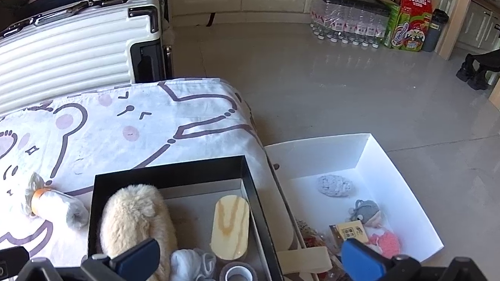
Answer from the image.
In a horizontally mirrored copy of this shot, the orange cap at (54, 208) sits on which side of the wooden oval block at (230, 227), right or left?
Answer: right
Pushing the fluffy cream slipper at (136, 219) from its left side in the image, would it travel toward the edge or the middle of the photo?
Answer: the middle
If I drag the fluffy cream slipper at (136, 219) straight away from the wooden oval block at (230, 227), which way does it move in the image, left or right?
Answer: left
